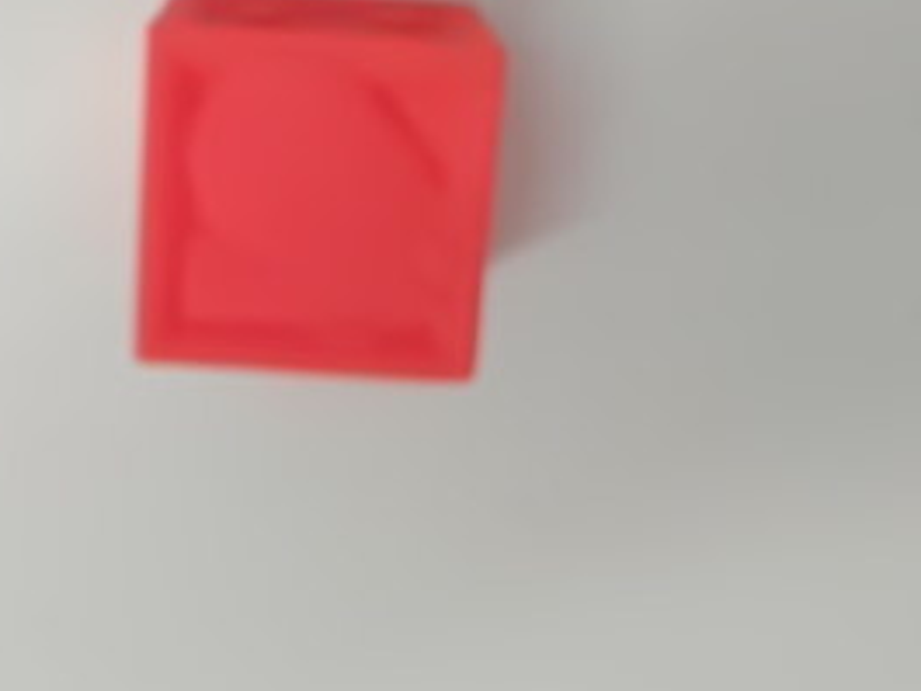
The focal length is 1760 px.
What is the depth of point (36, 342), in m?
0.333
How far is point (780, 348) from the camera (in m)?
0.332
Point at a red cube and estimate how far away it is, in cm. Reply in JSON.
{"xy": [324, 130], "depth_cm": 26.7}
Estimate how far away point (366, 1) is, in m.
0.307
